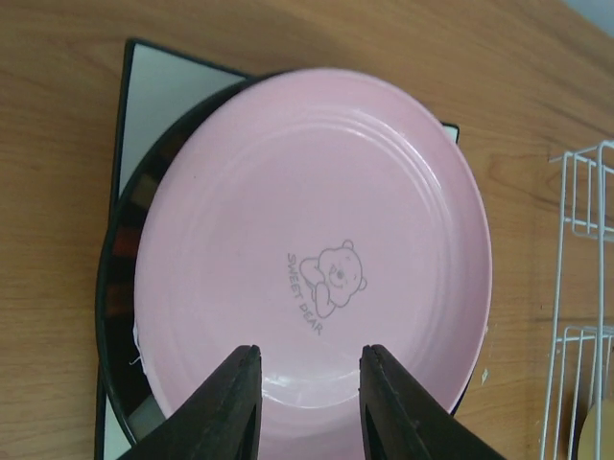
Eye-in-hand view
Need depth of the surface at (516, 305) from the camera. (Unit: inches) 13.3 in
Need depth of the surface at (319, 113) from the camera. (Unit: inches) 7.1 in
Need depth of the surface at (278, 173) from the camera. (Unit: inches) 7.1 in
Need depth of the surface at (386, 376) from the camera. (Unit: inches) 2.9 in
